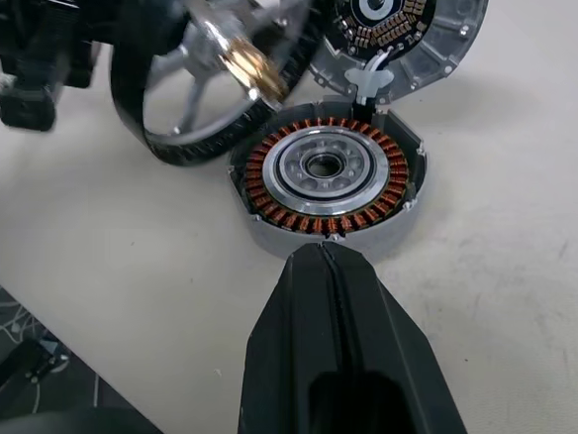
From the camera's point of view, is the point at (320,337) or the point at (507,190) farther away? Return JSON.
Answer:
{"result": "point at (507,190)"}
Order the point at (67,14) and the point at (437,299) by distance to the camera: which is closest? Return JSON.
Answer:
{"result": "point at (67,14)"}
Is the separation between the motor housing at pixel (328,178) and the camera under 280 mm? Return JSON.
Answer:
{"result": true}
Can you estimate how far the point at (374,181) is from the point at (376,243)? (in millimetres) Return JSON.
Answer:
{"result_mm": 28}
